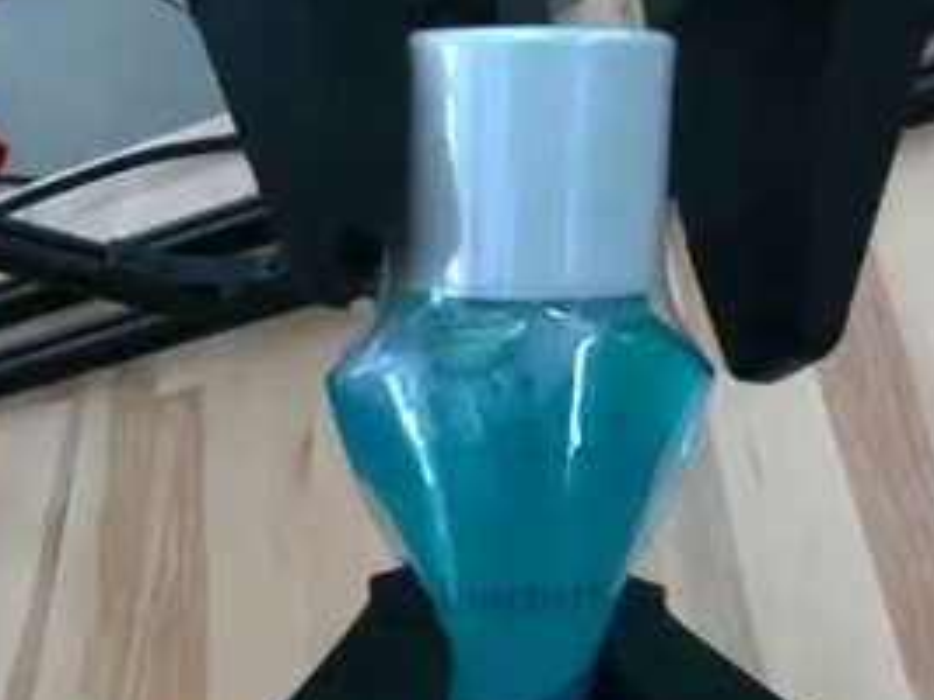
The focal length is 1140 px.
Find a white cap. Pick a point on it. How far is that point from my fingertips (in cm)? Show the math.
Where the fingertips would meet: pixel (514, 625), depth ≈ 10.9 cm
White cap: pixel (536, 99), depth ≈ 8.2 cm
Ahead = object depth - fingertip depth = 8.2 - 10.9 = -2.7 cm
Right of the fingertips ≈ -0.1 cm
Down from the fingertips ≈ -4.2 cm
Straight-line distance = √(ahead² + right² + down²) = √((-2.7)² + (-0.1)² + (-4.2)²) = 5.0 cm
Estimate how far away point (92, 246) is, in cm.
55.6
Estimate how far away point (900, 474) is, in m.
0.410
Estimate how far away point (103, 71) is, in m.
2.046
